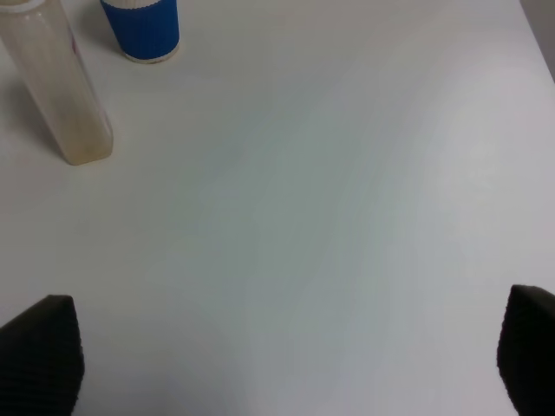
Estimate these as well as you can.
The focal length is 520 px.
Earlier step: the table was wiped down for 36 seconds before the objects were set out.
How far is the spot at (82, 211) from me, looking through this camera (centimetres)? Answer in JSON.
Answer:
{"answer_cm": 40.4}
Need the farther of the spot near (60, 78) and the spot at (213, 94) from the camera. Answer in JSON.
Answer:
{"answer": "spot at (213, 94)"}
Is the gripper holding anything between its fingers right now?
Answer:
No, there is nothing between the gripper's fingers.
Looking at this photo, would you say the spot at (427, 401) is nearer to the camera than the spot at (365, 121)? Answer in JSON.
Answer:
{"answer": true}
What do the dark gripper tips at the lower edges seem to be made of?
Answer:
They seem to be made of black rubber or plastic.
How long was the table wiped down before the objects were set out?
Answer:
The table was wiped down for 36 seconds.
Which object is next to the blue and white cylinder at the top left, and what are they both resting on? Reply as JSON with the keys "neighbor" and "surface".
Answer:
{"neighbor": "tall beige object", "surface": "white tabletop"}
